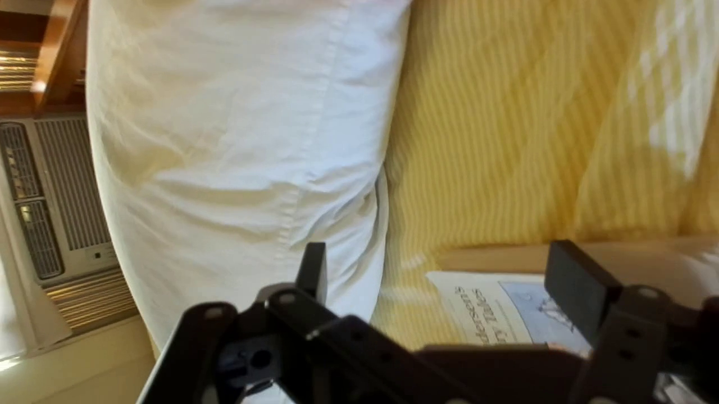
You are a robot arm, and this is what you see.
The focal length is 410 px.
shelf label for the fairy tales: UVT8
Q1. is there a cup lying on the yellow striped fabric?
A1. no, there's no cup there.

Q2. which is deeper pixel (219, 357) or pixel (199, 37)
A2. pixel (199, 37)

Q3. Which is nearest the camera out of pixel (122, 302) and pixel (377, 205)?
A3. pixel (377, 205)

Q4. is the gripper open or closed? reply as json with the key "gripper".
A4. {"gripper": "open"}

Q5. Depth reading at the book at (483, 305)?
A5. 33.1cm

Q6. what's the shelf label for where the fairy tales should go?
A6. UVT8

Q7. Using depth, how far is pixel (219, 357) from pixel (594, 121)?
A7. 26.0cm

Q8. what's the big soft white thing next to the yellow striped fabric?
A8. a pillow

